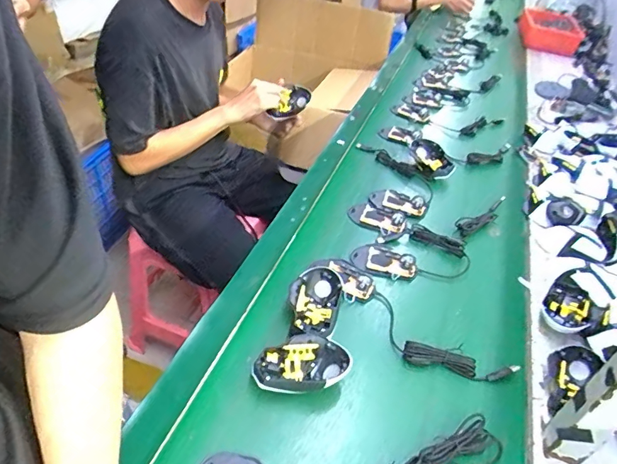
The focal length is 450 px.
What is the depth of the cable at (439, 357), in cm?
60.9
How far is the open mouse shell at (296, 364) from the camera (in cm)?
57.8
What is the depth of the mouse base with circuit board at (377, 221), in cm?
83.4
